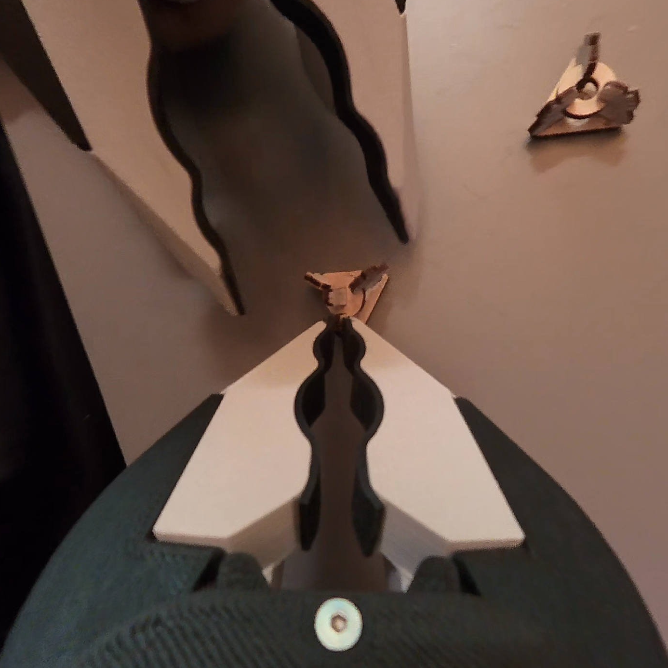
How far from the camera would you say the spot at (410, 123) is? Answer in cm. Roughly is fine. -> It's roughly 13 cm from the lens.
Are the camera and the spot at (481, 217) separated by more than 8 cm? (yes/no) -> yes
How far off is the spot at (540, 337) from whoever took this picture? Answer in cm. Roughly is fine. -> 15 cm from the camera.
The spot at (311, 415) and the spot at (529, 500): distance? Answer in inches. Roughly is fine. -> It's about 2 in.
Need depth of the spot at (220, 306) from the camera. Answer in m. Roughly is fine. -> That's 0.19 m.
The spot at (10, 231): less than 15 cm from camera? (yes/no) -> no
